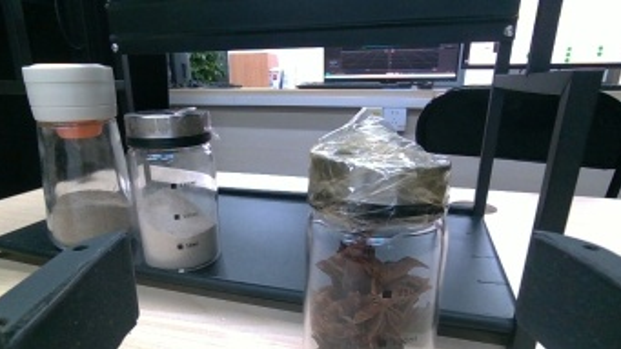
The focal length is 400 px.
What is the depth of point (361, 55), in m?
2.10
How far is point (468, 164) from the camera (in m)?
1.69
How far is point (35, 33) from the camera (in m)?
1.65
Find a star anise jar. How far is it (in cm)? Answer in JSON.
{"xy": [377, 273], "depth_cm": 17.2}
